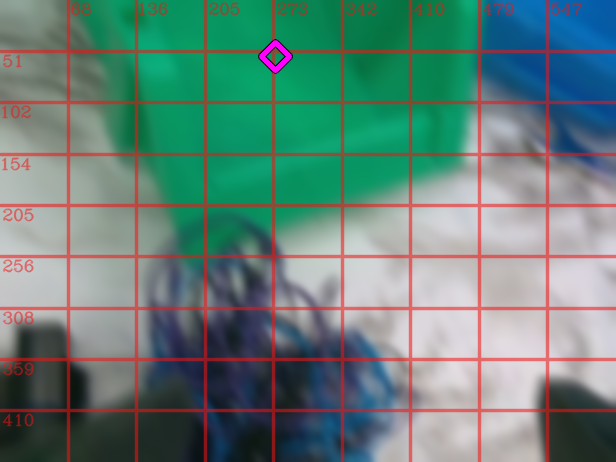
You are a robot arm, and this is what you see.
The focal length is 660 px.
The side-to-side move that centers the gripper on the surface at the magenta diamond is 4.4 cm left.
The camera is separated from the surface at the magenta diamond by 27.5 cm.
